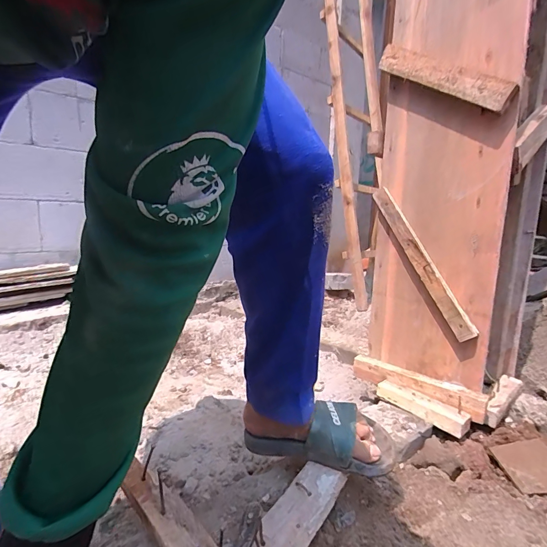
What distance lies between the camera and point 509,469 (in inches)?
27.35

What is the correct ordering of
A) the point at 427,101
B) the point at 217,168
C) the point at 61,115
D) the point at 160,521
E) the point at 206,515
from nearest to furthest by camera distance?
the point at 217,168 → the point at 160,521 → the point at 206,515 → the point at 427,101 → the point at 61,115

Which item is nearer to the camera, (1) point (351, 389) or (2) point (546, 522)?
(2) point (546, 522)

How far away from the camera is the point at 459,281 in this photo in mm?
831

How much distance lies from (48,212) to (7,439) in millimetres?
1000

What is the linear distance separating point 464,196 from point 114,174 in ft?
2.683

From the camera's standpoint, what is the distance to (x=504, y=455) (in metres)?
0.732

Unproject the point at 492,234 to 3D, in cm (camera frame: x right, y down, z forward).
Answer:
(48.4, -8.5, 75.7)

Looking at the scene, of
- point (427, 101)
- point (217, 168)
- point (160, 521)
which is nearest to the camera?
point (217, 168)

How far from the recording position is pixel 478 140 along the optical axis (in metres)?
0.733

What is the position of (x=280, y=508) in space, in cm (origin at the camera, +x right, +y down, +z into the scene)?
(1.0, 33.8, 49.4)

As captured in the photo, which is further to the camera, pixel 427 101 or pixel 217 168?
pixel 427 101

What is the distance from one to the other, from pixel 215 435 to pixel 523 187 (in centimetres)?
101.5

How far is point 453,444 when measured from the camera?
2.504ft

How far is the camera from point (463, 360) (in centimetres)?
82.0

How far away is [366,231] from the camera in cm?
245.6

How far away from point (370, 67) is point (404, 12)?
133.2 centimetres

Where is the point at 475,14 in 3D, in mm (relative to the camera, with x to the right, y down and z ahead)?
(430, -551, 731)

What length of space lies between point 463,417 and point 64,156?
160.1 centimetres

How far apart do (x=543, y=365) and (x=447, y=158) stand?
0.858 metres

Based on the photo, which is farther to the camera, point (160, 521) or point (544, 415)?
point (544, 415)

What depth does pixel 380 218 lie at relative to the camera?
95.1cm

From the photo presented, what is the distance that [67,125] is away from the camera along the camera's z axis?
134.4 cm
